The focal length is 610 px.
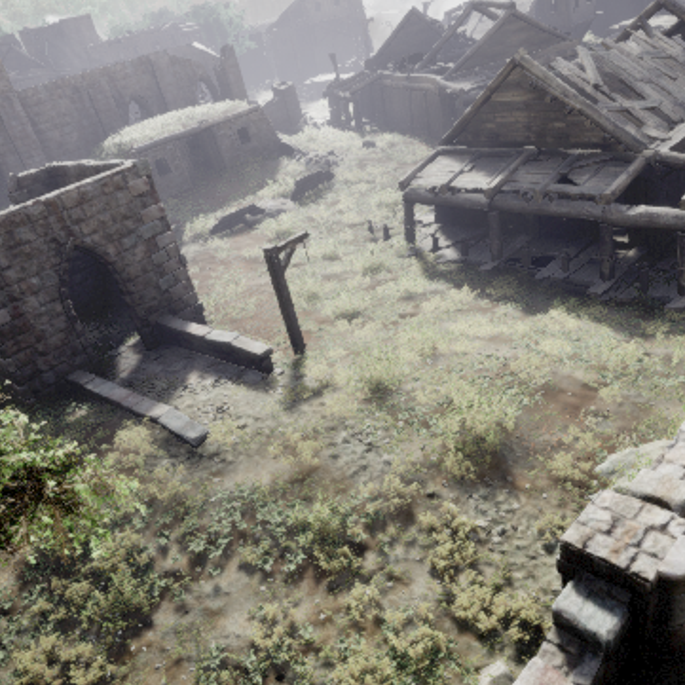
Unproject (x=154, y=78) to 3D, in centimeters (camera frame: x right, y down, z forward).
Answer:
(-1188, -1667, 3938)

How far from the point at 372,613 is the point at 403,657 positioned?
2.97 ft

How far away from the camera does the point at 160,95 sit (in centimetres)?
3985

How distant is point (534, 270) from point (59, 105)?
2926 centimetres

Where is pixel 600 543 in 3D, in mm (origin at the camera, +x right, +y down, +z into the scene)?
(3605, 2813, 8303)

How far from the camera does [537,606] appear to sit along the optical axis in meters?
9.55

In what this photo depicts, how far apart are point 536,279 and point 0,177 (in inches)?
1221

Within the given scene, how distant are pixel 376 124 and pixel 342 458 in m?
35.5

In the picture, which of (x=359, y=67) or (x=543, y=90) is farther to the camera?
(x=359, y=67)

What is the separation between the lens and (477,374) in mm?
14773

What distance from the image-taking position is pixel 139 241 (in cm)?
1829

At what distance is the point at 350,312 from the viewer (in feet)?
66.5

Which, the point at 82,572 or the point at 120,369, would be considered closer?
the point at 82,572

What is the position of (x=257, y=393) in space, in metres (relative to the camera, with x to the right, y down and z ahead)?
(-2.15, 1.32, 15.44)

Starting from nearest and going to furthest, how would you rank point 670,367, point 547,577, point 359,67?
point 547,577 → point 670,367 → point 359,67

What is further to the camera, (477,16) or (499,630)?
(477,16)

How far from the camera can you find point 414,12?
4515 cm

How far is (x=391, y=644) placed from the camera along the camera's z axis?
9338 mm

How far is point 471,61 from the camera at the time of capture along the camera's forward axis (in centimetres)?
3425

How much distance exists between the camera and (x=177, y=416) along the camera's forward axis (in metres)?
13.9

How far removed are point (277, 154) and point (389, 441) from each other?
27268mm

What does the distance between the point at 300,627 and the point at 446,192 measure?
17137mm

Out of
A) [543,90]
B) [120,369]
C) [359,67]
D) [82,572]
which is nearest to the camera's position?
[82,572]
